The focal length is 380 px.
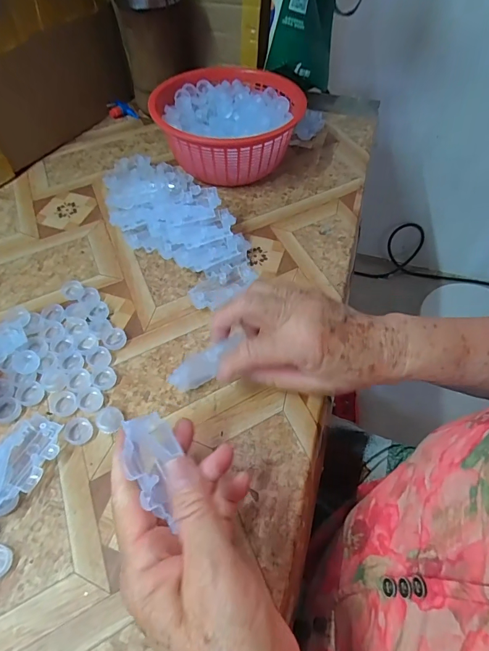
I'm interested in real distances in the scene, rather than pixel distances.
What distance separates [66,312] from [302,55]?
1.899ft

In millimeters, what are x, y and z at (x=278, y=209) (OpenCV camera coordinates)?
(42, -144, 475)

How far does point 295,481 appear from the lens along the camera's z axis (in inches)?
11.17

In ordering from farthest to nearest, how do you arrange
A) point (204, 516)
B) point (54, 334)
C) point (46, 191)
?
point (46, 191)
point (54, 334)
point (204, 516)

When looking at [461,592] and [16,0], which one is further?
[16,0]

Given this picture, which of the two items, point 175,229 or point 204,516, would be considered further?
point 175,229

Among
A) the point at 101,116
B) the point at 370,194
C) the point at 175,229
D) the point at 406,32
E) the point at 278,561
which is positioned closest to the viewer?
the point at 278,561

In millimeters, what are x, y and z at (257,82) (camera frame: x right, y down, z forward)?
(18, -349, 548)

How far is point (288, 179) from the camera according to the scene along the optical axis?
0.52 m

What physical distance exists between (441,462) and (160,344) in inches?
9.64

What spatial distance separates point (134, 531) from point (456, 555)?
18.2cm

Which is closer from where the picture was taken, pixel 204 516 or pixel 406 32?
pixel 204 516

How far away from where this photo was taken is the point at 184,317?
37.4 centimetres

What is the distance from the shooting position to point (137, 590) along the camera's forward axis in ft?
0.58

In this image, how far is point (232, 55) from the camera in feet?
2.06

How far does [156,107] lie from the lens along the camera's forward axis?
0.47 m

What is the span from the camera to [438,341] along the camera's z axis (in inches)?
11.70

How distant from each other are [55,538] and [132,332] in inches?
6.82

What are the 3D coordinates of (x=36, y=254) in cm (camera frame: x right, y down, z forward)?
(-23.1, -7.8, 42.3)

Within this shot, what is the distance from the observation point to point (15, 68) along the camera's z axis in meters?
0.47

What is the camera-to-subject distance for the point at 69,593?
0.24 meters

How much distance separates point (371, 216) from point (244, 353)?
1.48 meters

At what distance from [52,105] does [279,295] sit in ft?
1.58
